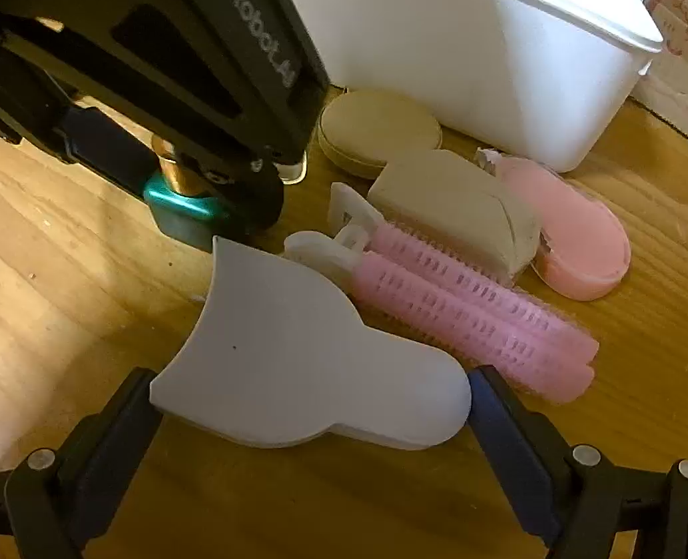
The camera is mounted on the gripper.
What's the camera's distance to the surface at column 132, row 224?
15 centimeters
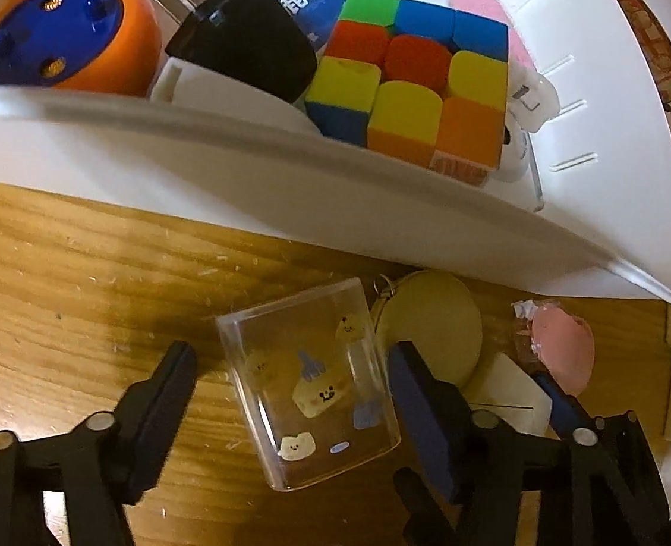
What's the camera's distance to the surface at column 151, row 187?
8 centimeters
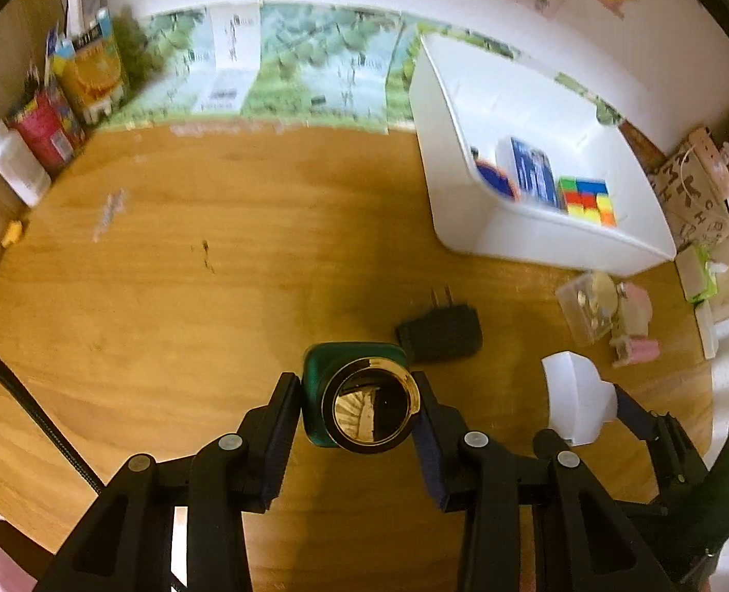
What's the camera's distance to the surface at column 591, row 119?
32 centimeters
